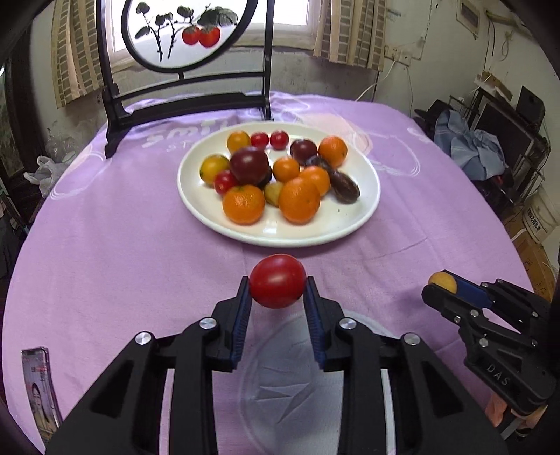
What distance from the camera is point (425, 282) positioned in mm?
200

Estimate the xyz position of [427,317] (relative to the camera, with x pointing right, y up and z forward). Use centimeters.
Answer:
(16.0, -9.2, 17.3)

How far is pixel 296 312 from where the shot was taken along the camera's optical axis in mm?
178

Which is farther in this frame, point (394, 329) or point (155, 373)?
point (394, 329)

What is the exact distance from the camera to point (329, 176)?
245mm

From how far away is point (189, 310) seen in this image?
0.171m

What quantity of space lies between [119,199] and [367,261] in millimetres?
333

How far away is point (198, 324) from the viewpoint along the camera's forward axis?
0.078 metres

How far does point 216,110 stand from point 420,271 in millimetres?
454

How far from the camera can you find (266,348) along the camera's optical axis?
6.20 inches

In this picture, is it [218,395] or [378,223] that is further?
[378,223]

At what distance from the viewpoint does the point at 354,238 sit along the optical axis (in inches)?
9.17

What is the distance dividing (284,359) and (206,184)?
8.64 inches

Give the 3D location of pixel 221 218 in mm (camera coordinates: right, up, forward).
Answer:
(-59, 12, 224)

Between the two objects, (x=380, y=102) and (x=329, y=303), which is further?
(x=380, y=102)

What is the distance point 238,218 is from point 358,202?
0.477ft

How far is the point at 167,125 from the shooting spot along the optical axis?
15.00 inches

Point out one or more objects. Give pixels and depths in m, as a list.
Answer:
- counter [123, 252]: 0.198 m
- red tomato [277, 281]: 0.106 m
- white plate [210, 210]: 0.233 m
